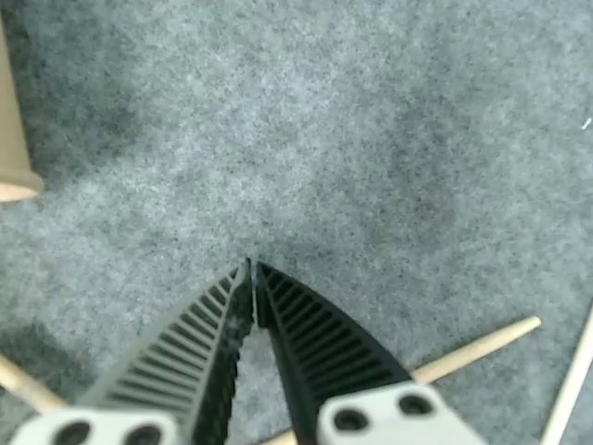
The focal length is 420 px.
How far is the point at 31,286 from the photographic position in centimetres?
12.2

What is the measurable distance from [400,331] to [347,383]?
74 millimetres

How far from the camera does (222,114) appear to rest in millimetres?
126

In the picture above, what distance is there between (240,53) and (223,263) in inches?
2.52

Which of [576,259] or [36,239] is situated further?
[576,259]

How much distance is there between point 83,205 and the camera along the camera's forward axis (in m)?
0.12

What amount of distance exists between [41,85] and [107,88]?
1.7 cm

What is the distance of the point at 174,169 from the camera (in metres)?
0.12

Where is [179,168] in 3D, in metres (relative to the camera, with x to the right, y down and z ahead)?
(-0.035, -0.017, 0.125)

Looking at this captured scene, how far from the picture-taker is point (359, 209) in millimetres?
138

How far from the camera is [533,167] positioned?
15.0 centimetres

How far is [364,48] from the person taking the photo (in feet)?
0.43

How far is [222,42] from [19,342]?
0.350ft

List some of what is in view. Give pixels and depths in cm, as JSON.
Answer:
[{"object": "chopstick", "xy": [477, 344], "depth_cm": 15.2}]

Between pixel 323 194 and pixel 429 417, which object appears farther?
pixel 323 194

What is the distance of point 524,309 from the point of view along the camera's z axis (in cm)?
15.8

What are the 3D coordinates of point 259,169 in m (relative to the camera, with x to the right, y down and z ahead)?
(-0.012, -0.017, 0.130)

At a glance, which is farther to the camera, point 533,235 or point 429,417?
point 533,235
